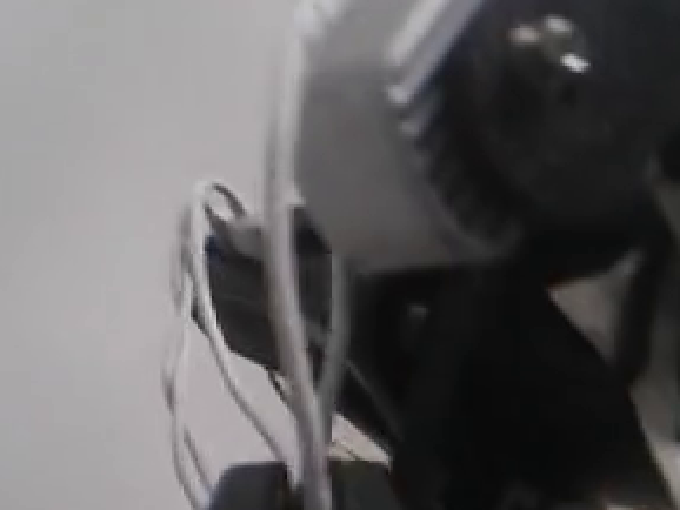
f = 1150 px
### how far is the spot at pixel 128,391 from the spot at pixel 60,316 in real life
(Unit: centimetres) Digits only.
6.9

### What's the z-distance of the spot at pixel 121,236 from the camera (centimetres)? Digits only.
65.1

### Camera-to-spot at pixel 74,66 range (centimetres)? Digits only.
60.2

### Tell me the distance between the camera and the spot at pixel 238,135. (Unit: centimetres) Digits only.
65.6

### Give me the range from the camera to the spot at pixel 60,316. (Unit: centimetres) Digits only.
65.4

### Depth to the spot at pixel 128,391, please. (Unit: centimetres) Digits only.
69.3

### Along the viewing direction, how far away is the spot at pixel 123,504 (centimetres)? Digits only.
72.4

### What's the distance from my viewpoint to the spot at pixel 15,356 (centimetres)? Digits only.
65.3

